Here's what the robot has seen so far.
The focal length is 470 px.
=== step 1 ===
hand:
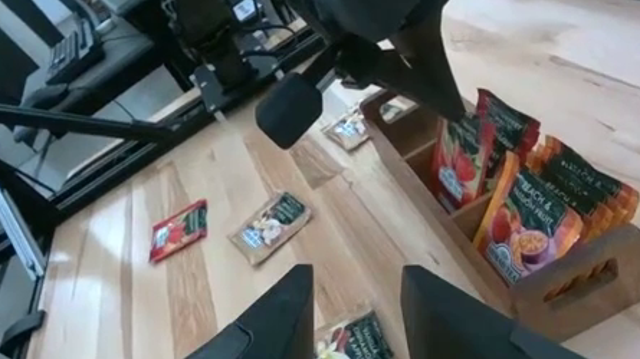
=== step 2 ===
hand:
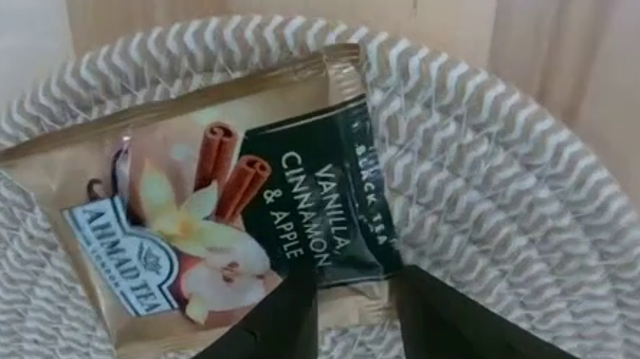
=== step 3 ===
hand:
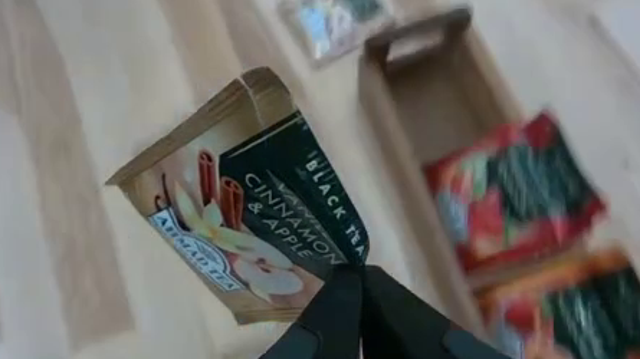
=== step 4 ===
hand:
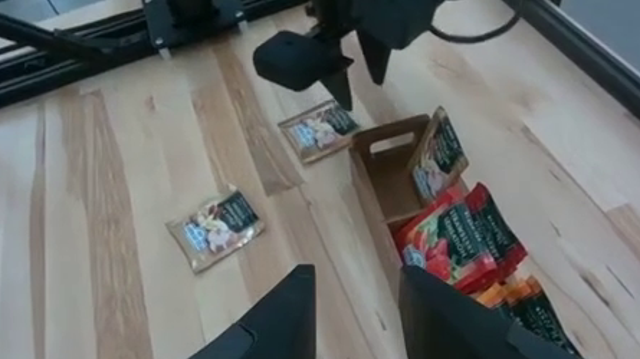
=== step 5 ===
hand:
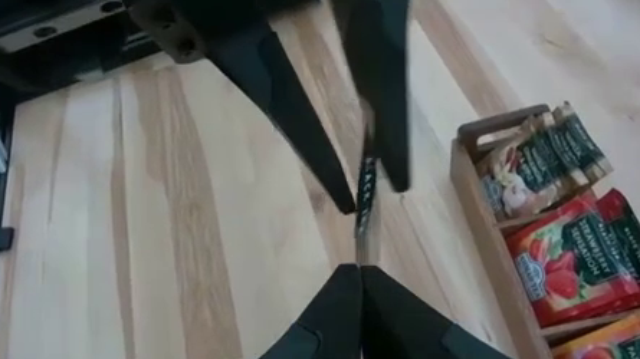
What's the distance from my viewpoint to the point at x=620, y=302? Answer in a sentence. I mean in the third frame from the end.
It's about 0.227 m away.
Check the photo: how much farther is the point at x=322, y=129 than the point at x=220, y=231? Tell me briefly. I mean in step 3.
0.222 m.
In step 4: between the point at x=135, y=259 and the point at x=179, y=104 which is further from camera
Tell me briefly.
Farther: the point at x=179, y=104
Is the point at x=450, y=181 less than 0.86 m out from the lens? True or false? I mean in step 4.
True
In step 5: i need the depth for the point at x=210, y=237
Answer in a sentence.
I'd say 0.426 m.
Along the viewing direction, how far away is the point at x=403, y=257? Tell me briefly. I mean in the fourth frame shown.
0.360 m.
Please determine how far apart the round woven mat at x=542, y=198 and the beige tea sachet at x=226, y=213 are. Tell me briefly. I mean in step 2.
Best guess: 0.067 m.
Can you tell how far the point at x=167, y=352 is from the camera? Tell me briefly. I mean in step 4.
Estimated at 0.370 m.
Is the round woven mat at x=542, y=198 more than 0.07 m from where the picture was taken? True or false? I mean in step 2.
True
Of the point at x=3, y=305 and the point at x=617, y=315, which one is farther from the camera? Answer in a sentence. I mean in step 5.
My answer is the point at x=3, y=305.
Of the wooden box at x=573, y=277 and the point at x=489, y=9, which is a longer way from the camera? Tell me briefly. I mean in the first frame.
The point at x=489, y=9, I'd say.
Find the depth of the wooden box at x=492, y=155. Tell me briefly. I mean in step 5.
Estimated at 0.374 m.
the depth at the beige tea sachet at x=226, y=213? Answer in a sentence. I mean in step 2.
Its depth is about 0.099 m.
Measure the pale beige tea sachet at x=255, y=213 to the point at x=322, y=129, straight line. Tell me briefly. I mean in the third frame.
Looks like 0.235 m.
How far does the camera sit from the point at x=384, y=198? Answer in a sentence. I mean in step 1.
I'd estimate 0.414 m.
